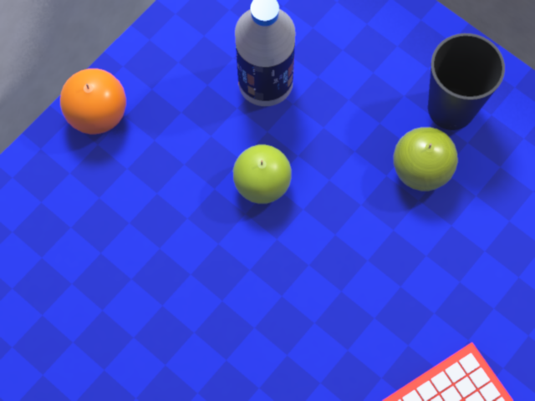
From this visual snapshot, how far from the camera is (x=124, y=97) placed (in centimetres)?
122.8

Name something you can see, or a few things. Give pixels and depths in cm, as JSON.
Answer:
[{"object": "cup", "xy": [462, 76], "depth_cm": 124.5}]

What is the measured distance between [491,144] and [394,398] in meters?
0.33

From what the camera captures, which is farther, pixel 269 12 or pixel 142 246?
pixel 142 246

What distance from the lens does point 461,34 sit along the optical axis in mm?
1173

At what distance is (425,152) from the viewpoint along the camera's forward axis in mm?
1174

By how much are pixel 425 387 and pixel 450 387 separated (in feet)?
0.10

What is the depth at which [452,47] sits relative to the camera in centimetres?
118.9

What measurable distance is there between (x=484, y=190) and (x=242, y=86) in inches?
12.31

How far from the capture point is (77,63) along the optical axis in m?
1.89

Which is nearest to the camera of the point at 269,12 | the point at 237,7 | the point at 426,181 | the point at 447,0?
the point at 269,12

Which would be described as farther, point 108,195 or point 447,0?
point 447,0

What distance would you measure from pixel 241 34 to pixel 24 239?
347 mm

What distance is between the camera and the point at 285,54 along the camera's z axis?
3.807 ft

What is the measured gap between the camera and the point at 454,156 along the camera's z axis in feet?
3.89

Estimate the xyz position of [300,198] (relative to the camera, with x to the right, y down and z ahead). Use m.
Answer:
(0.039, -0.002, 1.228)

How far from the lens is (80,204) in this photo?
4.024 feet

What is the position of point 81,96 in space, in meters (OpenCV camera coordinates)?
(-0.214, -0.120, 1.197)
